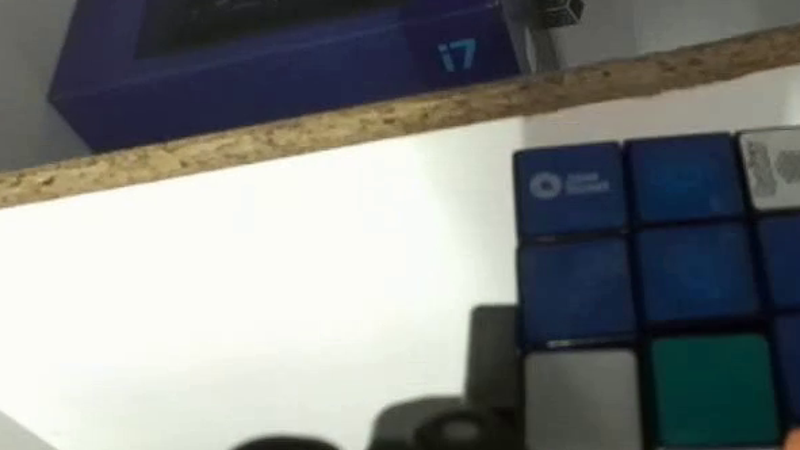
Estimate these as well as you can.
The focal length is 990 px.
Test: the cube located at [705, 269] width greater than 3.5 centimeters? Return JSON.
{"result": false}
